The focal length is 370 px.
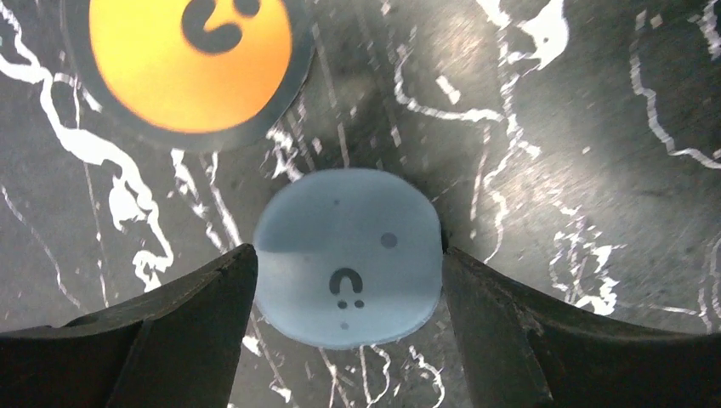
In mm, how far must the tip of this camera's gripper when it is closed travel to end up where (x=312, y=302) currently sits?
25

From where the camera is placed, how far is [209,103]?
0.138 metres

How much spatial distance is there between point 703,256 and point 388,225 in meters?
0.123

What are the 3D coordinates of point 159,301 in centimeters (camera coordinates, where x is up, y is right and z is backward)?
(-2.2, -4.6, -8.6)

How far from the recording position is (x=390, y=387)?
0.587 ft

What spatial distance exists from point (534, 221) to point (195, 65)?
141mm

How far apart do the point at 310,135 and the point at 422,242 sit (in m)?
0.060

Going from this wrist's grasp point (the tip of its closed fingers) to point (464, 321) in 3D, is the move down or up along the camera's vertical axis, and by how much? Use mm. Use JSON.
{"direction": "down", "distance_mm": 19}

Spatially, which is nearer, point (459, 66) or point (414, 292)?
point (459, 66)

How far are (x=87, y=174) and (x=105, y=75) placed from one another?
4.4cm

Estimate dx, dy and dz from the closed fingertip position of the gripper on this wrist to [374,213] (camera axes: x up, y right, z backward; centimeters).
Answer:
(1.5, 1.0, 1.0)

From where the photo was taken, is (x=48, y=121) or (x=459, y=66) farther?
(x=48, y=121)

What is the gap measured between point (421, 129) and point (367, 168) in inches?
0.97

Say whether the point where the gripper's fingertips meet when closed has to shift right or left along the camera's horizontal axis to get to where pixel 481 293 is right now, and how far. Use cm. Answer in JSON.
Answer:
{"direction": "right", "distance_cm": 3.8}

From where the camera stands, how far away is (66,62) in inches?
5.46

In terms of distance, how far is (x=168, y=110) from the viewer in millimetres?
141

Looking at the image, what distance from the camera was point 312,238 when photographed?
143mm

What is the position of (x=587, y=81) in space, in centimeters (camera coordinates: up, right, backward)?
(4.3, 8.0, -12.4)

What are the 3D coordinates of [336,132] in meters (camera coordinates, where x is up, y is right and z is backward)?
(0.028, -0.007, -0.138)

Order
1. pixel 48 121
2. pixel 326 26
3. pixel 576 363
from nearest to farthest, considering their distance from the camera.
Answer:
pixel 576 363 < pixel 326 26 < pixel 48 121

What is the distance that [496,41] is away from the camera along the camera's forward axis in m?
0.122

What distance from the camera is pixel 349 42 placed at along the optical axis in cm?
12.7

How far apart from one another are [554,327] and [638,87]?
0.338 feet

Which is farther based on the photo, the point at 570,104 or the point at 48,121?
the point at 48,121

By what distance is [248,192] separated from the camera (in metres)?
0.150

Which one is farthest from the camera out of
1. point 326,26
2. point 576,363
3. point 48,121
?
point 48,121

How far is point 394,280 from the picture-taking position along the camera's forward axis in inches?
5.77
